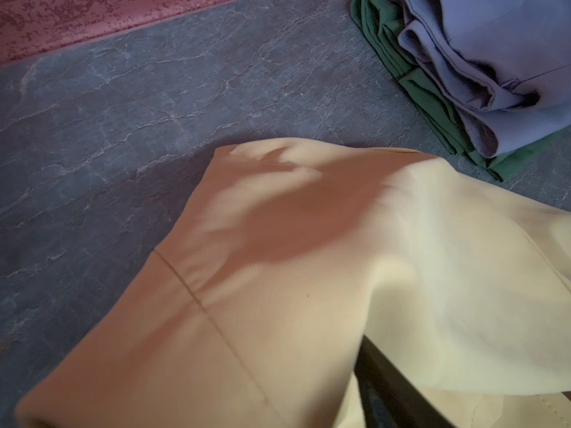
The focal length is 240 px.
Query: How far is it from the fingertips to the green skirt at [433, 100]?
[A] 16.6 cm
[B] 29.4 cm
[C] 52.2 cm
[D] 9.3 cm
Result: B
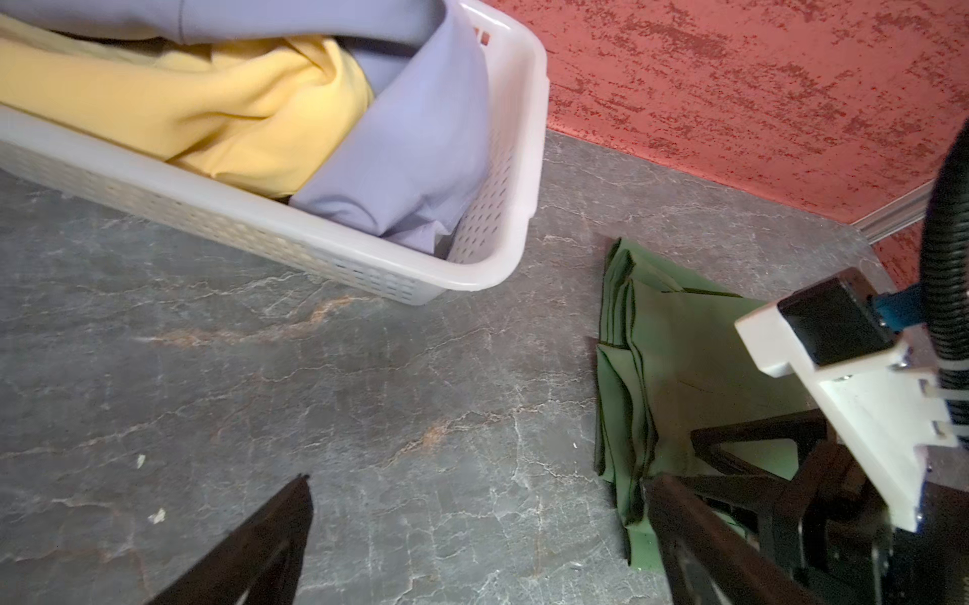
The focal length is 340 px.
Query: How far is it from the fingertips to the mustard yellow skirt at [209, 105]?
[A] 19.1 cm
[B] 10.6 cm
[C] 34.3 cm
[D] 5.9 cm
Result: A
